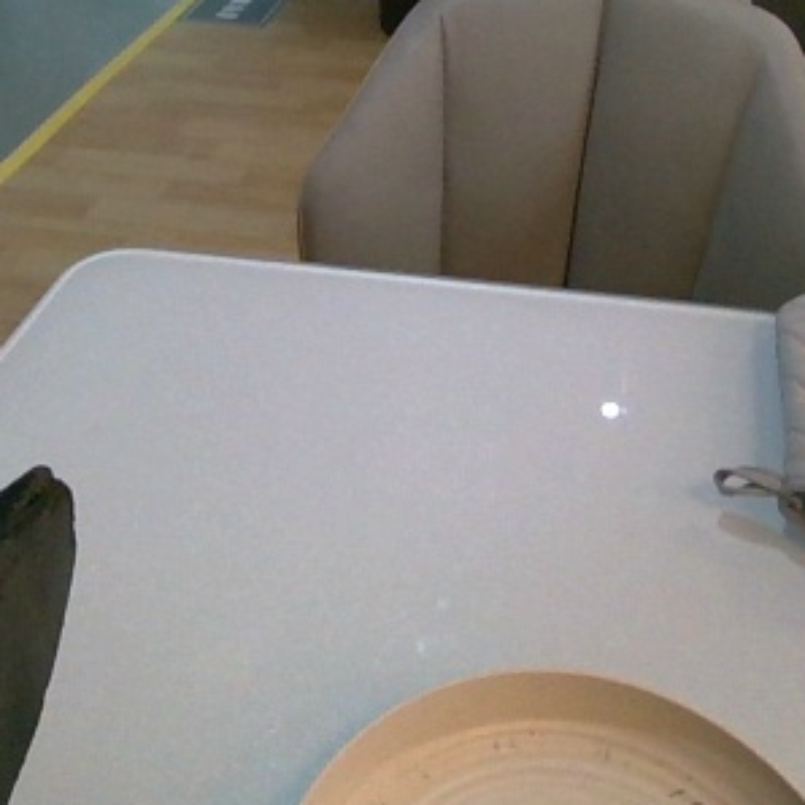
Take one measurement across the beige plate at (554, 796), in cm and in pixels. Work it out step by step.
True size ≈ 19.6 cm
Endpoints: (306, 796), (800, 796)
Apparent size = 800 - 306 = 494 px
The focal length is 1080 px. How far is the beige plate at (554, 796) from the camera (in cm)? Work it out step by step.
Distance from the camera = focal length × true size / apparent size = 1080 × 19.6 / 494 = 42.9 cm
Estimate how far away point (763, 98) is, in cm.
85.5
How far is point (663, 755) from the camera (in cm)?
46.2
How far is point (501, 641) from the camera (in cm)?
53.5
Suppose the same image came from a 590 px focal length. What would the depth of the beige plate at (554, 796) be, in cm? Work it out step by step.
Distance from the camera = focal length × true size / apparent size = 590 × 19.6 / 494 = 23.4 cm
